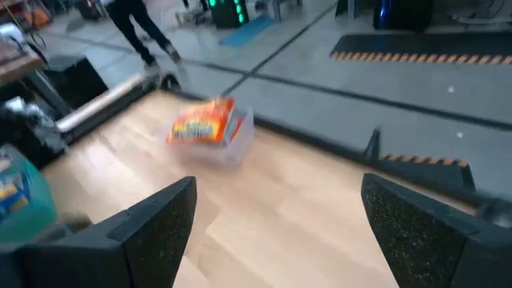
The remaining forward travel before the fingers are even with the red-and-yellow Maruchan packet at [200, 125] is 39cm.
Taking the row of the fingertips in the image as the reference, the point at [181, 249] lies below it.
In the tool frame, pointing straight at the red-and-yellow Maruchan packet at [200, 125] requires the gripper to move down.
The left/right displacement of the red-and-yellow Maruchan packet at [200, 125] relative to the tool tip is 12cm to the left.
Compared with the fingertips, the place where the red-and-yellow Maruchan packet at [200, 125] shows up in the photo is higher.
